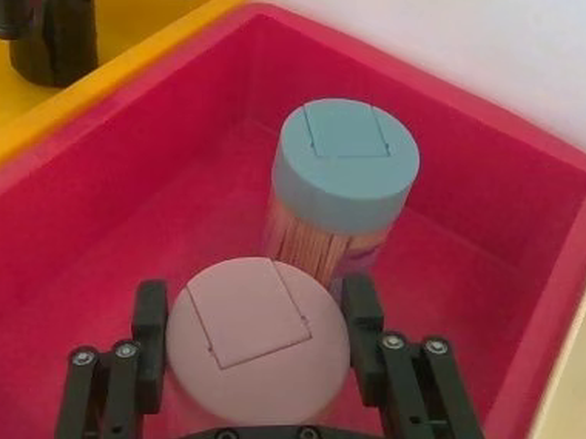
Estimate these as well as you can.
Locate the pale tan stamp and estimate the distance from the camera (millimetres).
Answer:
can't see any pale tan stamp
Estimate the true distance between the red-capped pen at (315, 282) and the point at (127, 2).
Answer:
red-capped pen not visible
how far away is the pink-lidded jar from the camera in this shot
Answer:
approximately 155 mm
